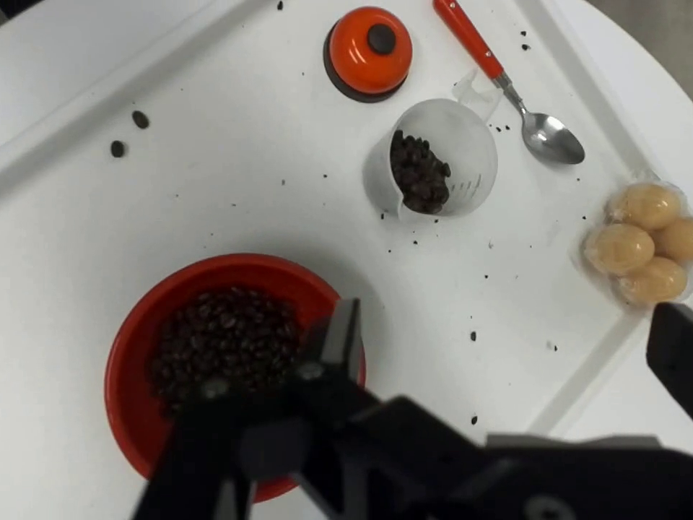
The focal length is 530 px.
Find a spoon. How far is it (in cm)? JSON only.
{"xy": [489, 62], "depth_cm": 46.2}
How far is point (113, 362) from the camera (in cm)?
33.0
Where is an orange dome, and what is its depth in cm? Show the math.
Pixel: (363, 66)
Endpoints: (329, 50), (412, 50)
Size in the image = 412 - 329 = 83 px
True size ≈ 6.3 cm
Depth = focal length * true size / size in the image = 530 * 6.3 / 83 = 40.2 cm
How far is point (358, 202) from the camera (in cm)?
42.3
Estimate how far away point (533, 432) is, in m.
0.472
